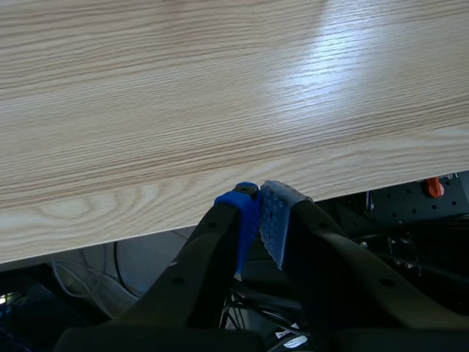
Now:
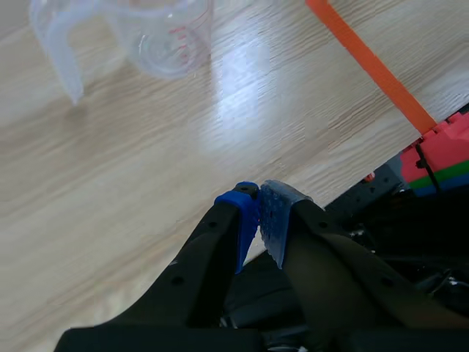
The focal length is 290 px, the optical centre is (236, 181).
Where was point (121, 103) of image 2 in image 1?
[223, 3]
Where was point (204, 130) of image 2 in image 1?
[296, 61]
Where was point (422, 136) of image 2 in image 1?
out of view
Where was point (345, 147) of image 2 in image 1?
[443, 135]
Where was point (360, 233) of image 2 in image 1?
[403, 242]
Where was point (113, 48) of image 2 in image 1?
out of view
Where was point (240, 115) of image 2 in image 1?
[341, 59]
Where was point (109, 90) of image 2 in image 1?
out of view
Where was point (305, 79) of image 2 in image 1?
[430, 45]
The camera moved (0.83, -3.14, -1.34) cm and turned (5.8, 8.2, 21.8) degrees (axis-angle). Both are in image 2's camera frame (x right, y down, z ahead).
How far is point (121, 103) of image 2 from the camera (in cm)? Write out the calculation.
Match in image 1: (223, 3)
Lens distortion: small
Corrected for the turn = (223, 3) rotated by (-5.8, -8.2, -21.8) degrees = (125, 60)
Disparity in y = 60 − 103 = -43 px
Pixels from centre = 60 − 181 = -121 px
Depth = (focal length × move down − pixels from centre × move ahead) ÷ disparity = (290 × (-3.14) − (-121) × (-1.34)) ÷ (-43) = (-910.6 − 162.14) ÷ (-43) = -1072.74 ÷ (-43) = 24.9 cm
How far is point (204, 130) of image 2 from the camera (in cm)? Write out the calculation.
Match in image 1: (296, 61)
Lens distortion: small
Corrected for the turn = (296, 61) rotated by (-5.8, -8.2, -21.8) degrees = (212, 89)
Disparity in y = 89 − 130 = -41 px
Pixels from centre = 89 − 181 = -92 px
Depth = (focal length × move down − pixels from centre × move ahead) ÷ disparity = (290 × (-3.14) − (-92) × (-1.34)) ÷ (-41) = (-910.6 − 123.28) ÷ (-41) = -1033.88 ÷ (-41) = 25.2 cm
